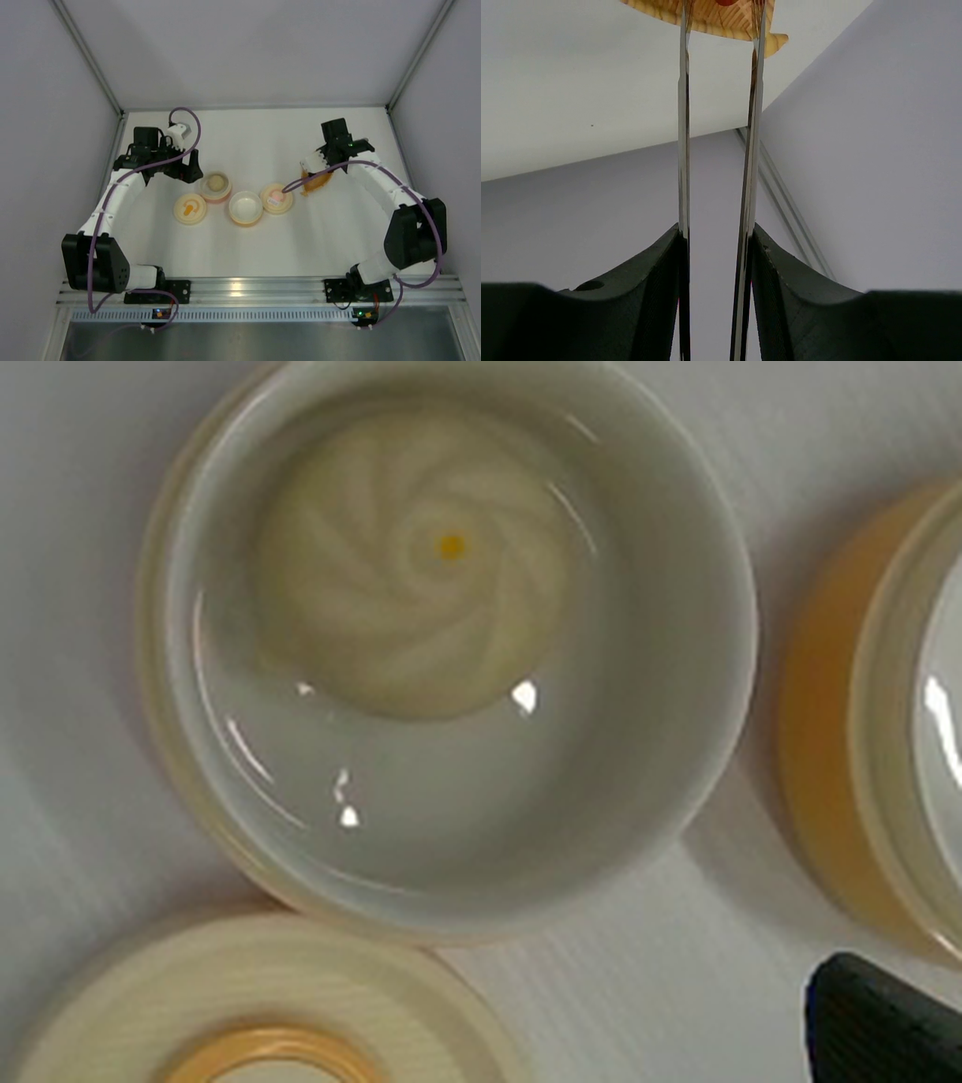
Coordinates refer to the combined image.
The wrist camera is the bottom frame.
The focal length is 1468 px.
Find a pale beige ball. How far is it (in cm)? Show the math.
Position in the image: (413, 568)
Endpoints: (272, 500), (574, 621)
Size in pixels = √((574 - 272)² + (621 - 500)²) = 325 px
Physical size ≈ 6.1 cm
Distance from the camera = focal length · physical size / size in pixels = 1468 · 6.1 / 325 = 27.6 cm
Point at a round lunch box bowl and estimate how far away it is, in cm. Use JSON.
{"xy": [646, 713], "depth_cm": 28.6}
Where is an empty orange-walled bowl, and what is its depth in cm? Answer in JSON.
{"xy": [851, 789], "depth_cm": 28.9}
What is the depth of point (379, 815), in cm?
29.8
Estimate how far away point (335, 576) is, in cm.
26.0
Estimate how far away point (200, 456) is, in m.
0.25
